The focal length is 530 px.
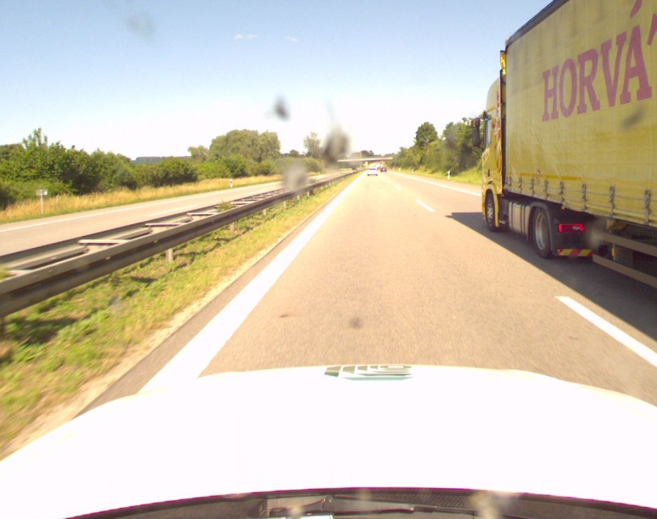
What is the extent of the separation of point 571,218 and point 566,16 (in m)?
2.83

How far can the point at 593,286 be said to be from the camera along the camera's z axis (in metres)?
6.58

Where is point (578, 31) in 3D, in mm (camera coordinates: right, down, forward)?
(3376, -2994, 6552)

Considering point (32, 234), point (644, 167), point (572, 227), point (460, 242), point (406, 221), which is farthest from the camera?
point (32, 234)

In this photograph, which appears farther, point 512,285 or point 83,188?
point 83,188

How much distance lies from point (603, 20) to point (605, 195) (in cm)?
208

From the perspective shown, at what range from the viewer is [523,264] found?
803 cm

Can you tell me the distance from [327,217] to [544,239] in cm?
829

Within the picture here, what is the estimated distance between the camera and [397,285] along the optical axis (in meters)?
6.87

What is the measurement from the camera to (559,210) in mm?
7688

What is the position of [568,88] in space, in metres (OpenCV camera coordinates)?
(3.37, -2.32, 6.95)

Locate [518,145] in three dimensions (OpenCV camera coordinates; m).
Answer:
(3.73, -2.17, 9.97)

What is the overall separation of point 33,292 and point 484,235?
29.0 ft

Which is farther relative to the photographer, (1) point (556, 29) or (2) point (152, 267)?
(2) point (152, 267)

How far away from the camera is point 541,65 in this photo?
26.2 feet

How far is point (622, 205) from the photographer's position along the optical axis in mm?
5641

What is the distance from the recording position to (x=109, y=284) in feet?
23.9

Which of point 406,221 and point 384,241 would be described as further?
point 406,221

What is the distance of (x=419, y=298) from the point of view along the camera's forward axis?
20.3ft

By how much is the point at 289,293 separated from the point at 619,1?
5.09 meters

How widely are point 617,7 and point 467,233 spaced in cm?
664

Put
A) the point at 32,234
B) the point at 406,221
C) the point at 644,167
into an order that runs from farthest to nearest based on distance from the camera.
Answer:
the point at 32,234 → the point at 406,221 → the point at 644,167

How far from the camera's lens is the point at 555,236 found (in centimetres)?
785
